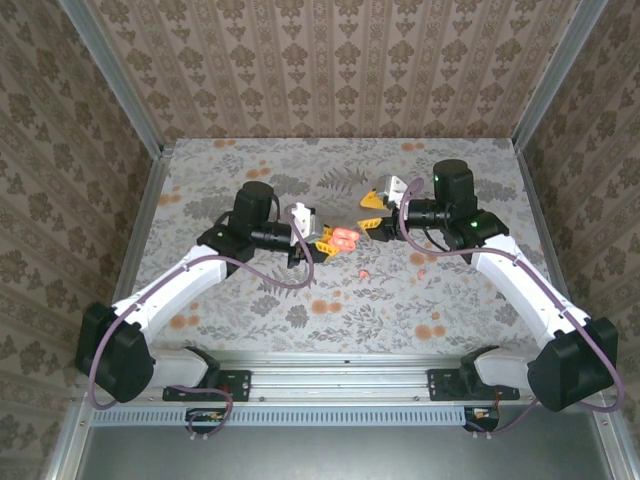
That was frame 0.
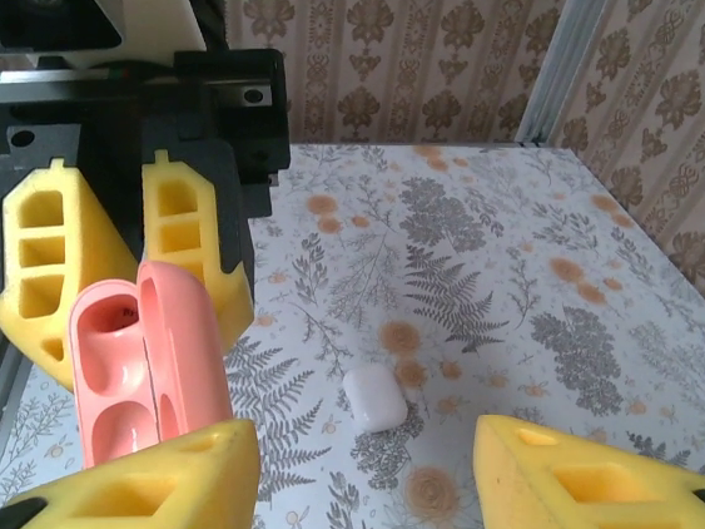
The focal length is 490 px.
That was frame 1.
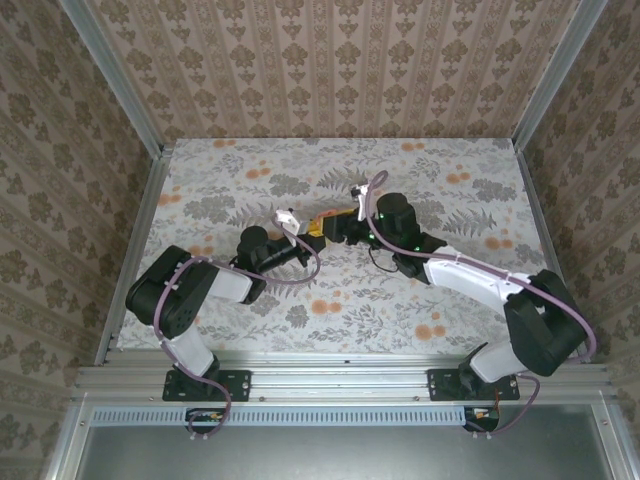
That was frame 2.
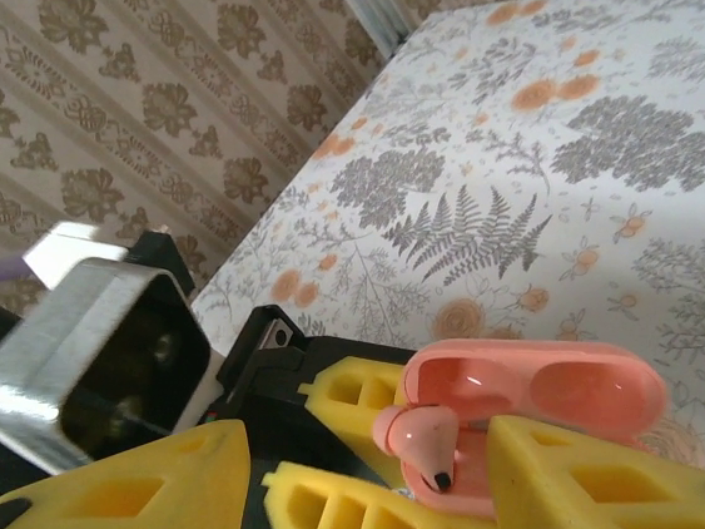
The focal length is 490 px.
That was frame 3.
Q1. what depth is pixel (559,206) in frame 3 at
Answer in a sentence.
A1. Pixel (559,206) in frame 3 sits 359 mm from the camera.

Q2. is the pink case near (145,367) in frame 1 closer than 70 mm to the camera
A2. no

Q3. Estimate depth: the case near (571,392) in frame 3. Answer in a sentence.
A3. In camera coordinates, the case near (571,392) in frame 3 has a depth of 114 mm.

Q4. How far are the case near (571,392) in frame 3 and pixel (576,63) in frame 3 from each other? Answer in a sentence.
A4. The real-world distance between the case near (571,392) in frame 3 and pixel (576,63) in frame 3 is approximately 418 mm.

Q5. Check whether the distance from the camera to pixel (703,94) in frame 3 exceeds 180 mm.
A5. yes

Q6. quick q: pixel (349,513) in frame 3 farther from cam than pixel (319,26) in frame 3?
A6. no

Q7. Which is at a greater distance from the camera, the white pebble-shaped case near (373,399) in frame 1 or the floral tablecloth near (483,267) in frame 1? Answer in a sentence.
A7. Comparing the white pebble-shaped case near (373,399) in frame 1 with the floral tablecloth near (483,267) in frame 1, the object at greater depth is the floral tablecloth.

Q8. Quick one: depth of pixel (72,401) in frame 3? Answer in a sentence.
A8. The camera is separated from pixel (72,401) in frame 3 by 100 mm.

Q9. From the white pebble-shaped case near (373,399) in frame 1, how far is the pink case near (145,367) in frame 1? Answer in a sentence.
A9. The Euclidean distance from the white pebble-shaped case near (373,399) in frame 1 to the pink case near (145,367) in frame 1 measures 298 mm.

